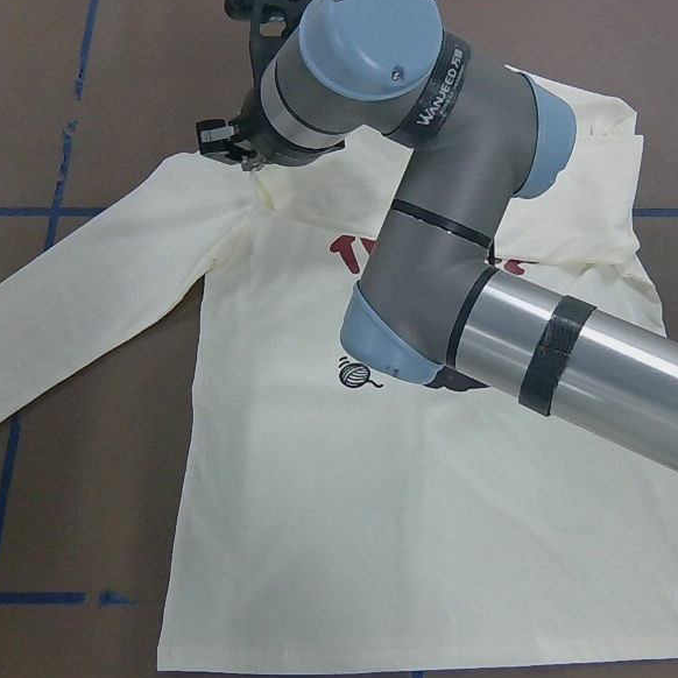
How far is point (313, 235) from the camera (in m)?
0.885
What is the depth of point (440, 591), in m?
0.759
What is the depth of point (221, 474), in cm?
79.2
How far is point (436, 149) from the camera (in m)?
0.530
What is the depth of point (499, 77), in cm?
52.5
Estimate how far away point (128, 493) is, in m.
0.788
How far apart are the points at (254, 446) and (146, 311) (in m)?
0.189
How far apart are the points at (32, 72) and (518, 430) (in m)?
0.705
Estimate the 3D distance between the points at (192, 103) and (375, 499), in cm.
50.4
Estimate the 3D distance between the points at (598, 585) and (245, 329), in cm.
43.4
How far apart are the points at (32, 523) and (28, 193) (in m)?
0.361
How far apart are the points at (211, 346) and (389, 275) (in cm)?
36.2
